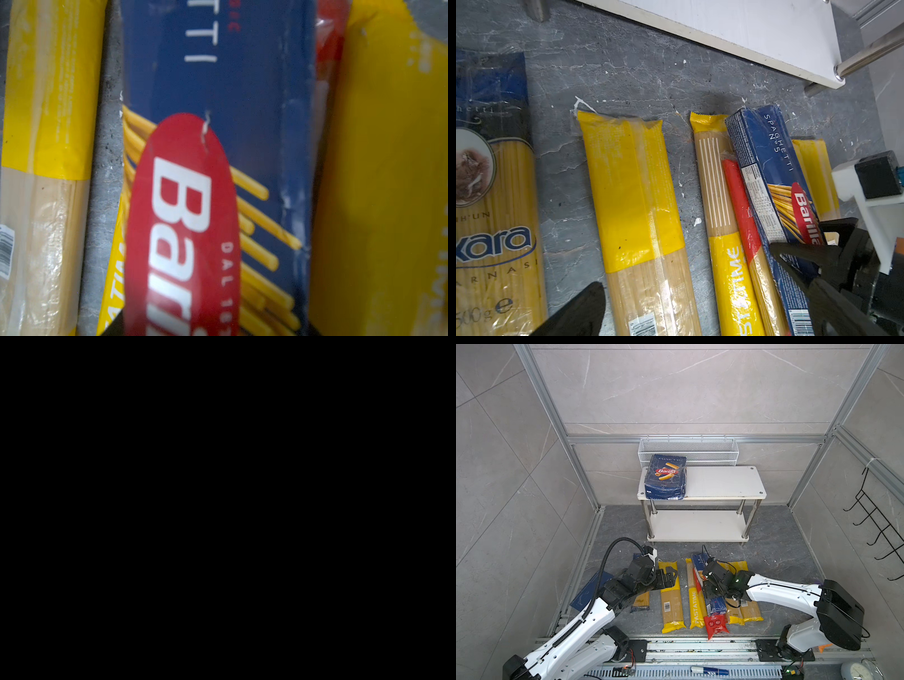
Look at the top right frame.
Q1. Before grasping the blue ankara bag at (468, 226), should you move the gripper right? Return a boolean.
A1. False

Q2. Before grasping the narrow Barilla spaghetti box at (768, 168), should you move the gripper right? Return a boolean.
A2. True

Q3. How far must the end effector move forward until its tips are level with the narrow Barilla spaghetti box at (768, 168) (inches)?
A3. 6.0 in

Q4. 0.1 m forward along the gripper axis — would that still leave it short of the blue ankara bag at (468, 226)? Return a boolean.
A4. False

